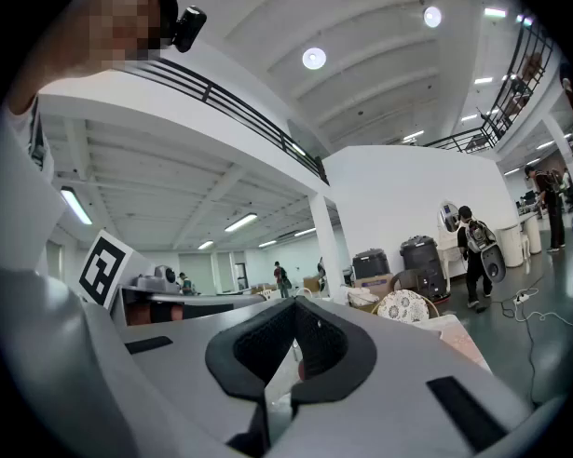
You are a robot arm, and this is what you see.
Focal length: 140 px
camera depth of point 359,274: 208 centimeters
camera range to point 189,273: 480 centimeters
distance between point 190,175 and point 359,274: 296 centimeters
